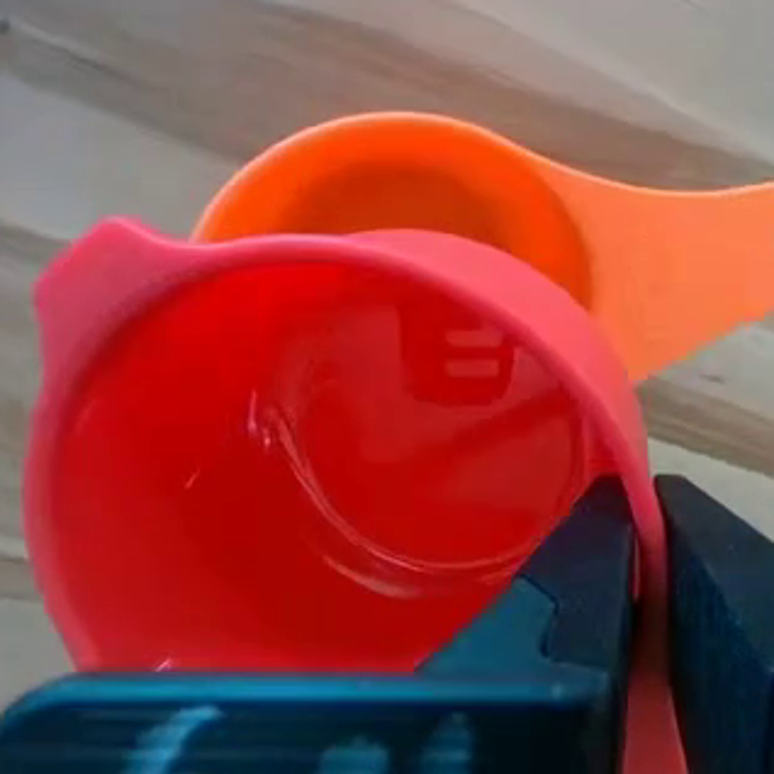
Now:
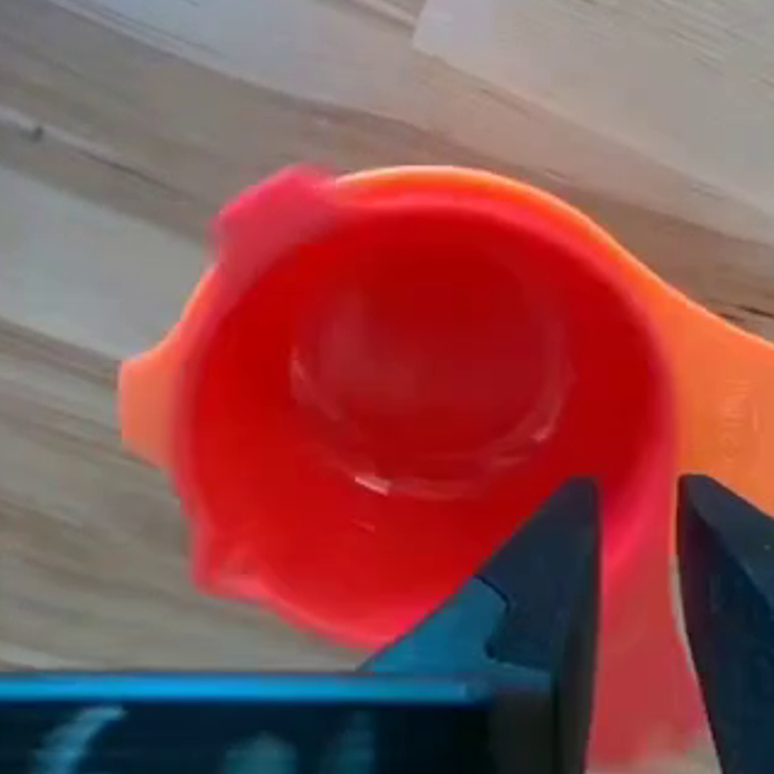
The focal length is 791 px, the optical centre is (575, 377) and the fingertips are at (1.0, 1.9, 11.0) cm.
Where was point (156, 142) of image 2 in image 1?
[123, 38]
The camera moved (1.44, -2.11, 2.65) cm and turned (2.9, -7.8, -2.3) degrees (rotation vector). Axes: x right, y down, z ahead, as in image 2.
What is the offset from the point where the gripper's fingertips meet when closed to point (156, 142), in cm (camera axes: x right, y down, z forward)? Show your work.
Same point in image 1: (123, 38)
Lens distortion: small
Corrected for the turn = (123, 38) rotated by (-2.9, 7.8, 2.3) degrees = (275, 90)
Disparity in x = 275 - 156 = 119 px
Pixels from centre = 275 - 575 = -300 px
Depth = (focal length * move right - pixels from centre * move ahead) / disparity = (791 * 1.44 - (-300) * 2.65) / 119 = (1139.04 - (-795)) / 119 = 1934.04 / 119 = 16.3 cm
Right of the camera = (x - centre x) * depth / focal length = (156 - 575) * 16.3 / 791 = -8.6 cm
Down from the camera = (y - centre y) * depth / focal length = (142 - 377) * 16.3 / 791 = -4.8 cm
From the fingertips = (right, down, depth) - fingertips = (-8.6, -4.8, 16.3) - (1.0, 1.9, 11.0) = (-9.6, -6.7, 5.3) cm
Would the fingertips close on that exact spot? no
